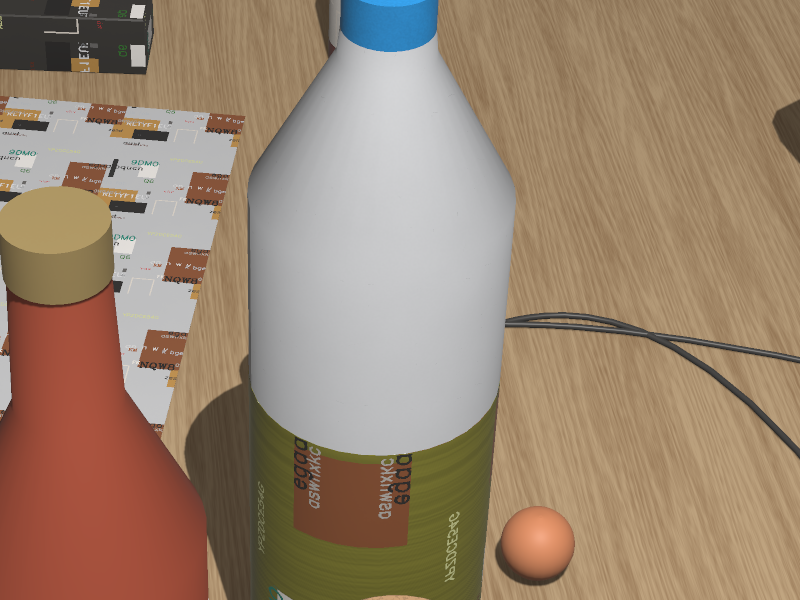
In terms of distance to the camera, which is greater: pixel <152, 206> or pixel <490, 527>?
Pixel <152, 206>
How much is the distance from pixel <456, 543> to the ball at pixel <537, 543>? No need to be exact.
Around 11cm
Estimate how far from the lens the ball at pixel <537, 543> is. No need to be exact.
Around 86cm
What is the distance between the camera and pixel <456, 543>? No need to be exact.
Around 75cm
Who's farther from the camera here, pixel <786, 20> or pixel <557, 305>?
Pixel <786, 20>
